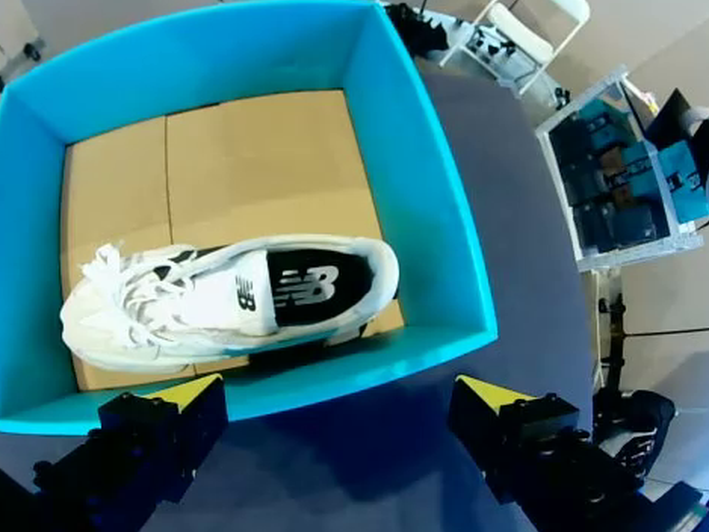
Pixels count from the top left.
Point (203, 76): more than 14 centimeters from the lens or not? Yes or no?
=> yes
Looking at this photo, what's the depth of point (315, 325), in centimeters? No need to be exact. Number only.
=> 20
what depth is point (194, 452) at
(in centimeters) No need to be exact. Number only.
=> 8
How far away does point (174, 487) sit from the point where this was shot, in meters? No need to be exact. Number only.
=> 0.06
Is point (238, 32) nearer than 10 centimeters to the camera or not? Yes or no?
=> no
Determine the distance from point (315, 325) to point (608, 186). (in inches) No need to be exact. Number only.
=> 60
